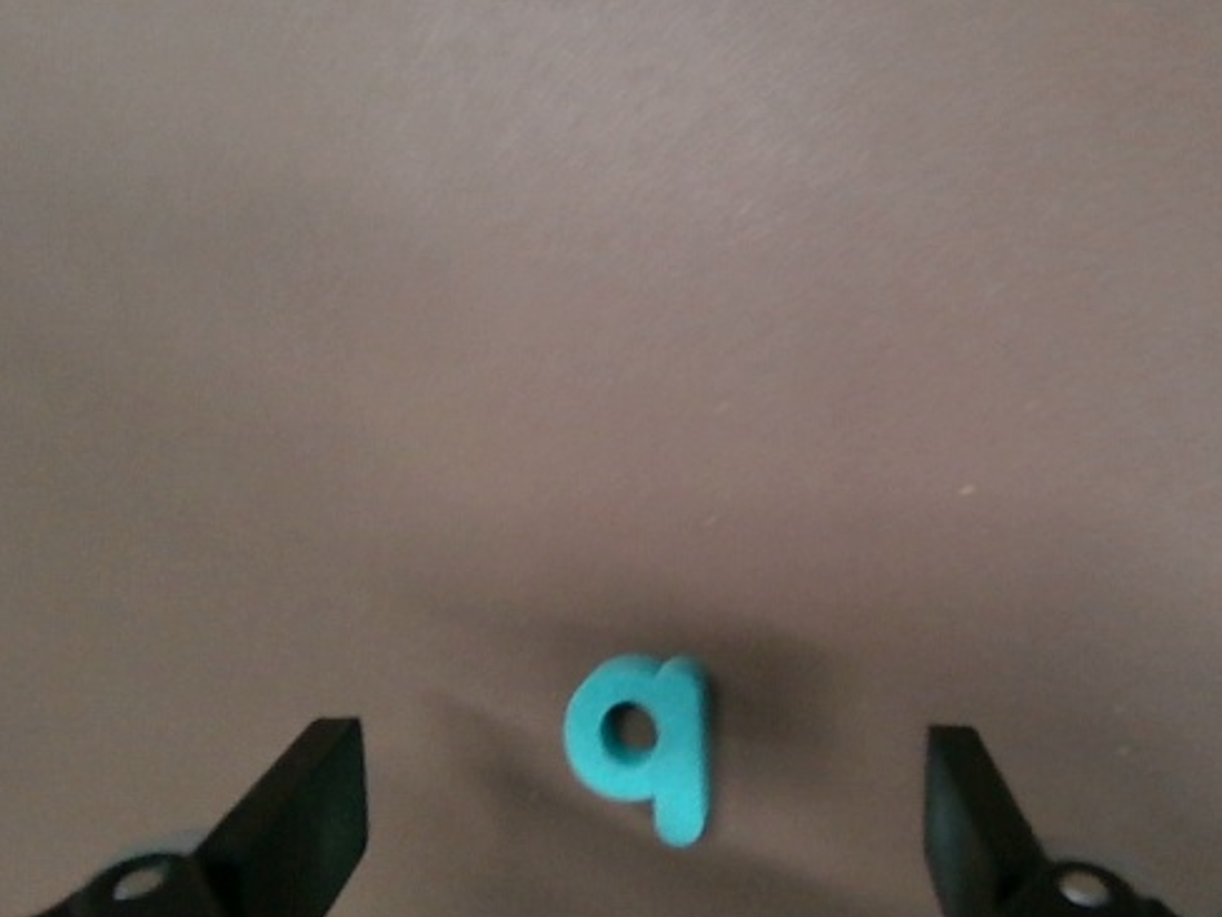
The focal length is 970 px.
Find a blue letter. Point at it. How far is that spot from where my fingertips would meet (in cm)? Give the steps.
Where the fingertips would meet: pixel (653, 747), depth ~ 16.4 cm
Blue letter: pixel (669, 772), depth ~ 17.0 cm
Ahead = object depth - fingertip depth = 17.0 - 16.4 = 0.6 cm
Right of the fingertips ~ 0.2 cm
Down from the fingertips ~ 0.7 cm
Distance = sqrt(ahead**2 + right**2 + down**2) = sqrt(0.6**2 + 0.2**2 + 0.7**2) = 0.9 cm
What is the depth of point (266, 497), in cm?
18.4
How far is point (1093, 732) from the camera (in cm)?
17.0
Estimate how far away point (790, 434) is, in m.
0.17
